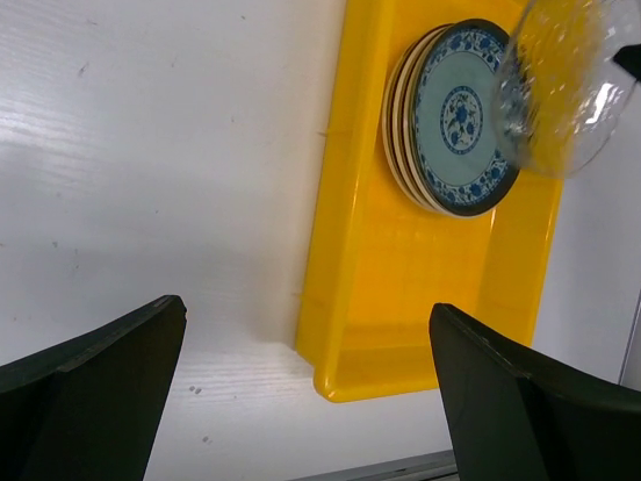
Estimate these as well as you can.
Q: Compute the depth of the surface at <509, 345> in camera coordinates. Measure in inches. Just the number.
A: 4.0
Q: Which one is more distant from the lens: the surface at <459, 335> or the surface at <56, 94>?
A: surface at <56, 94>
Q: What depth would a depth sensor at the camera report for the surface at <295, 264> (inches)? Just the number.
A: 13.6
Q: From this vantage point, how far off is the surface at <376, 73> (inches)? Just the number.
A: 11.3
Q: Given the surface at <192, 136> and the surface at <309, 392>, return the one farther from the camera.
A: surface at <309, 392>
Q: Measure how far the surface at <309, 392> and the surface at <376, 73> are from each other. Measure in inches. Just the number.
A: 9.7
